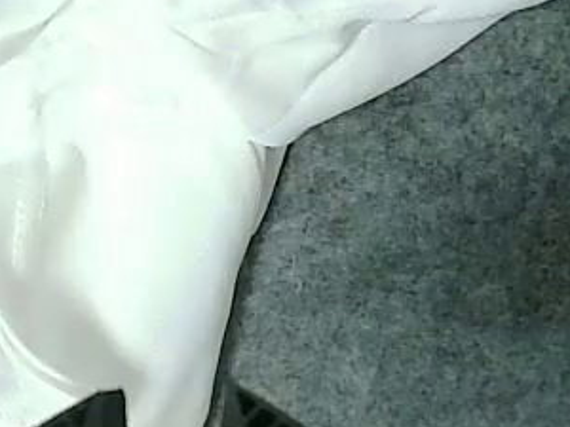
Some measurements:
Query: Where along the depth axis is point (327, 238), counting from the camera in centimeters?
Result: about 24.2 centimeters
Query: Guess how far point (160, 183) is from the lens. In centimeters, please.
Result: about 21.4 centimeters
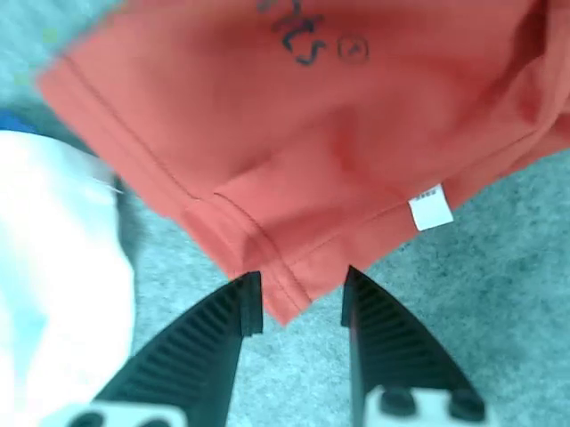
Query: Where along the depth axis is the white label at (430, 205), counting from the camera in centimeters?
Result: about 17.7 centimeters
Query: Guess how far point (119, 379) is from the lens. In centimeters, please.
Result: about 8.4 centimeters
